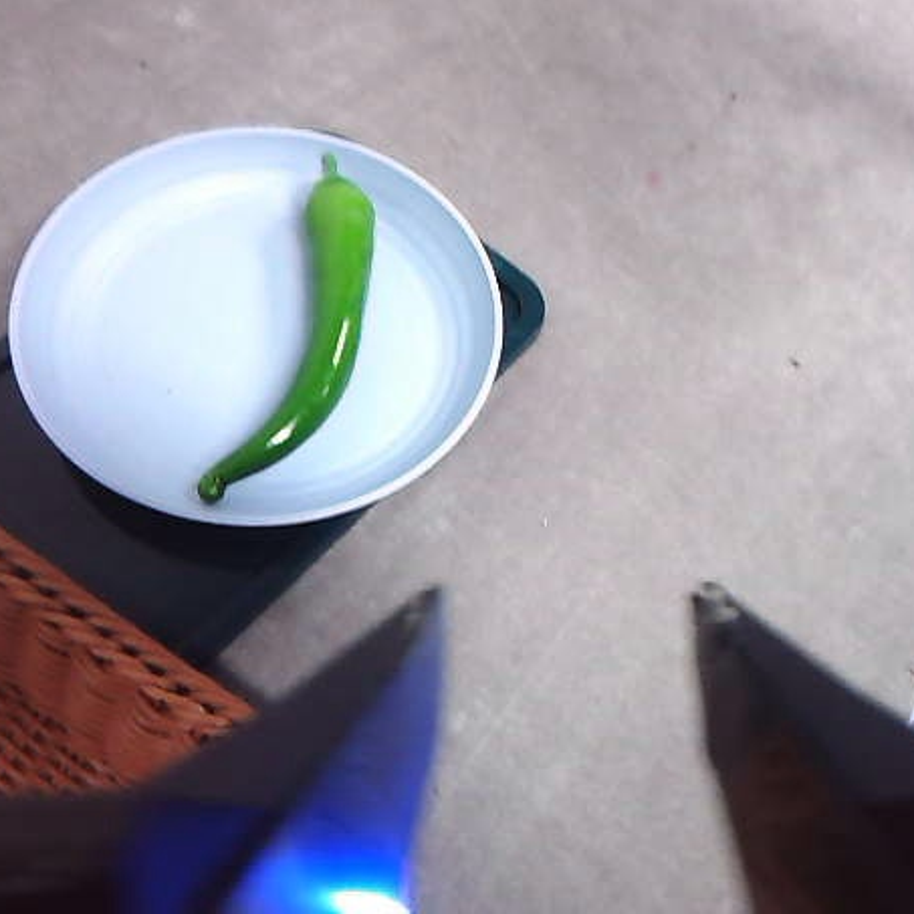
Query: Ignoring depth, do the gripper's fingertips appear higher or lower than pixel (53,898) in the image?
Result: higher
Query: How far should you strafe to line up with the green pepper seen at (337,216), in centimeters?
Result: left 11 centimeters
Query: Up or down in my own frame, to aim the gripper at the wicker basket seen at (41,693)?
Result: down
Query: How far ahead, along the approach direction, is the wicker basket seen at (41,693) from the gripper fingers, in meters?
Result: approximately 0.15 meters
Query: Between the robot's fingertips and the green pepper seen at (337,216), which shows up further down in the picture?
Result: the robot's fingertips
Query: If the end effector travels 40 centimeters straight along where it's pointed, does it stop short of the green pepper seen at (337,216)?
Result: no
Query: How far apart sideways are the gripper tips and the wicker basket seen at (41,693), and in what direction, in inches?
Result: left 7 inches
